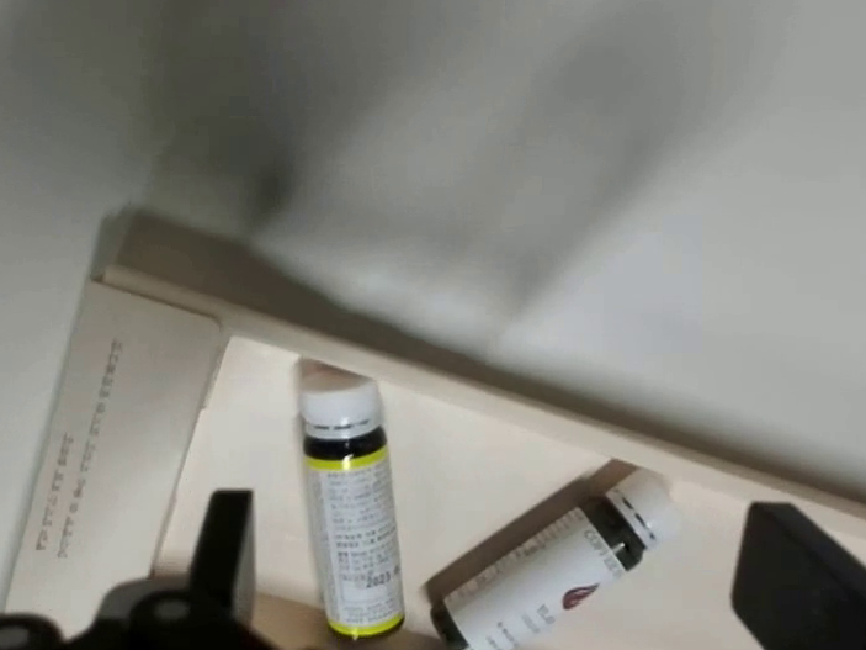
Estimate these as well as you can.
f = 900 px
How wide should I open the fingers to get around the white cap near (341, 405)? About 2.3 cm, judging by the image.
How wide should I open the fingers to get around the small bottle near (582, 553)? About 2.4 cm, judging by the image.
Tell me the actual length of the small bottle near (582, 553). 8.1 cm.
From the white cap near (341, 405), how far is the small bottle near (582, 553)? 8.6 cm
